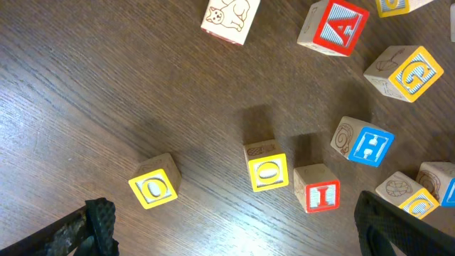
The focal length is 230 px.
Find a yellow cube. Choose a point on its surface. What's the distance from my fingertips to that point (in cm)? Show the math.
Where the fingertips would meet: at (225, 210), depth ≈ 9.5 cm
Yellow cube: at (264, 155), depth ≈ 18.5 cm
Forward = object depth - fingertip depth = 18.5 - 9.5 = 9.0 cm
Right of the fingertips ≈ 3.1 cm
Down from the fingertips ≈ -1.3 cm
Total distance = √(forward² + right² + down²) = √(9.0² + 3.1² + (-1.3)²) = 9.6 cm
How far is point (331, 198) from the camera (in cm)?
19.6
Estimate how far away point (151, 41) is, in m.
0.181
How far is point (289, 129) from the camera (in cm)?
21.1
